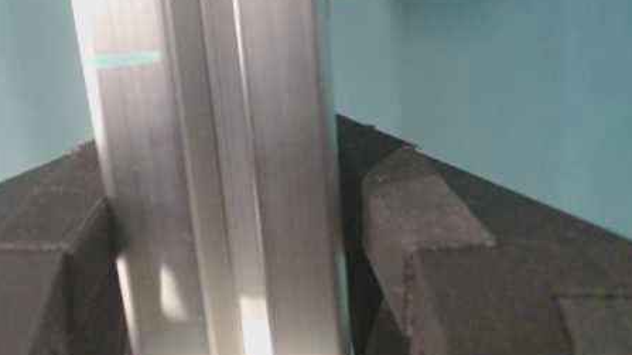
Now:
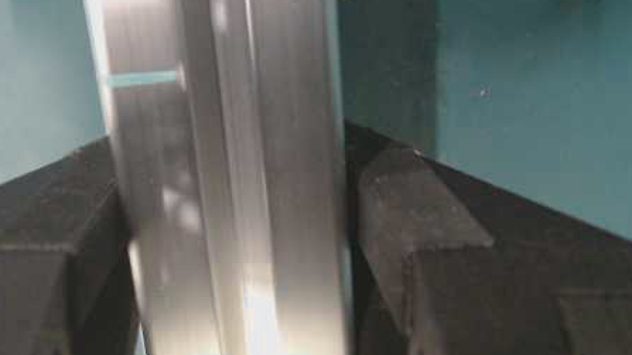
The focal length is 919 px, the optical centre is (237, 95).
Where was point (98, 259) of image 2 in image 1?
on the gripper
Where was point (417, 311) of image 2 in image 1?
on the gripper
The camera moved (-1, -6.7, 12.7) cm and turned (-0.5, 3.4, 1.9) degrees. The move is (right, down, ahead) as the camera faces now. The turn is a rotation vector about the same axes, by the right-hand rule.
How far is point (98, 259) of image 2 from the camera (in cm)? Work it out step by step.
Match in image 1: it moves with the camera, so can't triangulate
Estimated depth ≈ 10.9 cm
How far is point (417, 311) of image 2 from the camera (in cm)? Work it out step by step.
Match in image 1: it moves with the camera, so can't triangulate
Estimated depth ≈ 9.5 cm
